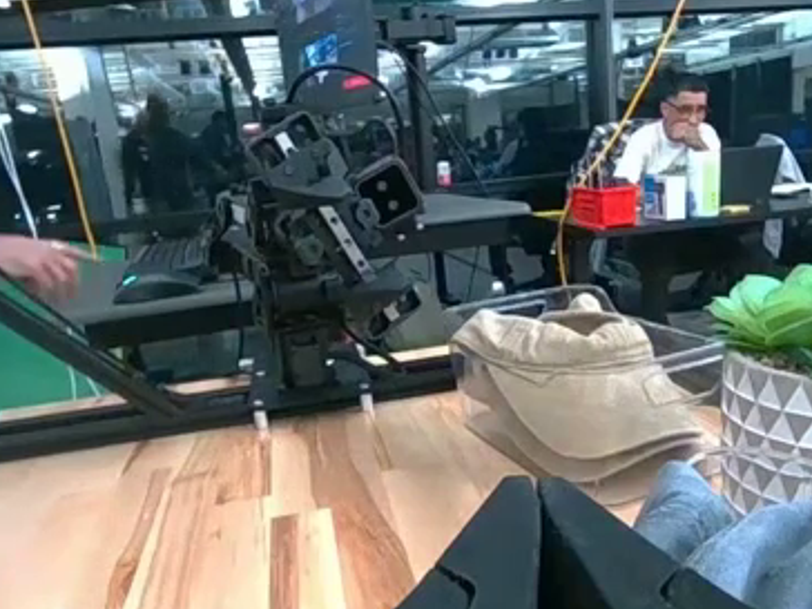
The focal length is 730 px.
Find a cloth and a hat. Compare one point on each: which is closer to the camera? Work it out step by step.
Cloth: at (652, 155), depth ≈ 293.3 cm
Hat: at (567, 369), depth ≈ 55.8 cm
Comparison: 55.8 < 293.3
Closer: hat
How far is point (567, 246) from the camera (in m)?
2.826
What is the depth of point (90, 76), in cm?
343.9
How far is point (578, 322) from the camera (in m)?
0.620
